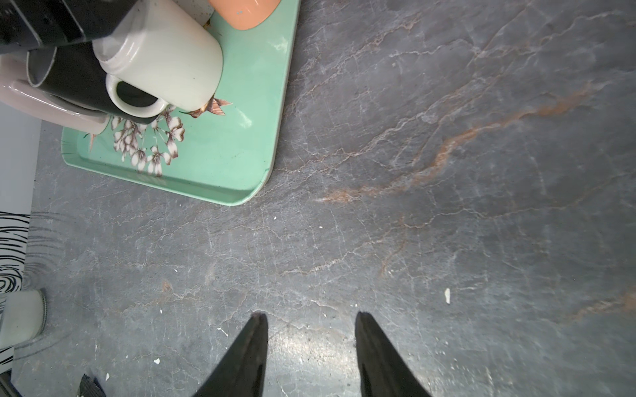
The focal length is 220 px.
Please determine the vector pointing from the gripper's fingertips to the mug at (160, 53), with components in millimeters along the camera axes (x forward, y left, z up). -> (106, 138, 173)
